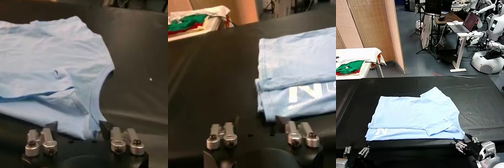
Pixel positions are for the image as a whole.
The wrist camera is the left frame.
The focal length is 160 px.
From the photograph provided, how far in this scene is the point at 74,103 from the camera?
0.277 m

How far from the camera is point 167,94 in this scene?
13.80 inches

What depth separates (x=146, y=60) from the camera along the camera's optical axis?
0.436 metres

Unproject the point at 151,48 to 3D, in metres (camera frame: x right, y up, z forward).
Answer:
(0.194, 0.102, 0.478)

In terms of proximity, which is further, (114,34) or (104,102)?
(114,34)

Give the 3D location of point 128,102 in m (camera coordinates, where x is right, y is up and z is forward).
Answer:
(0.089, -0.038, 0.331)

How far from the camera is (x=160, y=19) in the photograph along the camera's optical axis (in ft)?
2.028

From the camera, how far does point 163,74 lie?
39.7 cm

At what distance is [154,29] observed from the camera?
22.10 inches

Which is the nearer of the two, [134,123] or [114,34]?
[134,123]

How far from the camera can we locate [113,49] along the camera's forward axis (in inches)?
18.33

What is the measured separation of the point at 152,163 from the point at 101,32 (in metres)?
0.412

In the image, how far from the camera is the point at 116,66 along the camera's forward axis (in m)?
0.414

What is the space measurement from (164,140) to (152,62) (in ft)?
0.726

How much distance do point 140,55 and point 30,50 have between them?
0.301 m

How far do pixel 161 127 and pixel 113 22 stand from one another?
1.387 ft
